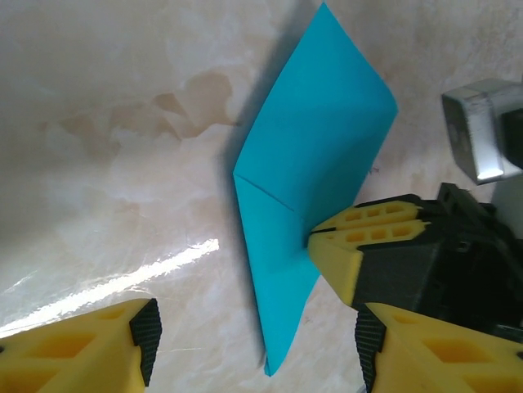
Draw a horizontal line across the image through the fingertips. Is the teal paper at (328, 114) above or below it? Above.
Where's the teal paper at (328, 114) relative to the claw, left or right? Right.
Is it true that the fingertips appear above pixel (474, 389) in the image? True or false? True.
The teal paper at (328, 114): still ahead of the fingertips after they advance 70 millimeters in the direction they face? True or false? True.
